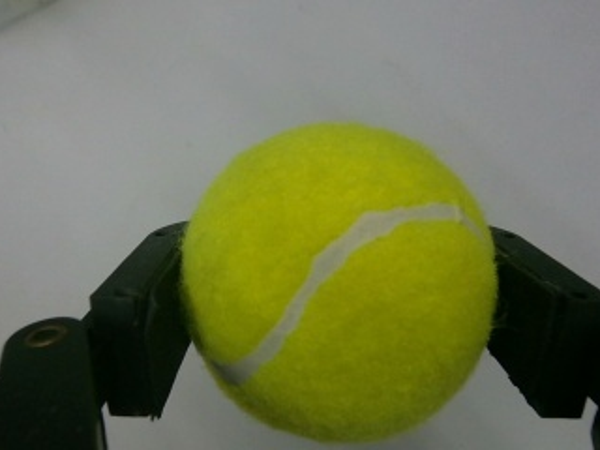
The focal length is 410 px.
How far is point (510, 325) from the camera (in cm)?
8.1
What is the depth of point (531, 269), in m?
0.08
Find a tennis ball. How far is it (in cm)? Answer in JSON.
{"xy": [338, 254], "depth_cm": 6.3}
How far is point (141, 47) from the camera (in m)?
0.21
